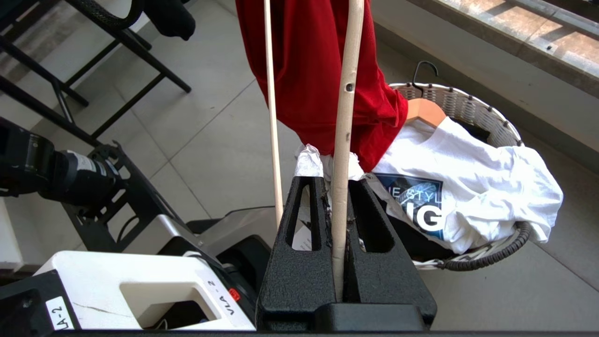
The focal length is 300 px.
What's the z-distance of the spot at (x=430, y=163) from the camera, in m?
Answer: 0.541 metres
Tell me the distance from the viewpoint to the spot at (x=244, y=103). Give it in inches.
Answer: 44.8 inches
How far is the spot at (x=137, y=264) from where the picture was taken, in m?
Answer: 0.337 metres
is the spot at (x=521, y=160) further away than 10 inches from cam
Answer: Yes
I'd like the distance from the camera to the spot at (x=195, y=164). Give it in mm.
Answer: 1117 millimetres
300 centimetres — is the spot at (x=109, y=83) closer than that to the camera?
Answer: Yes
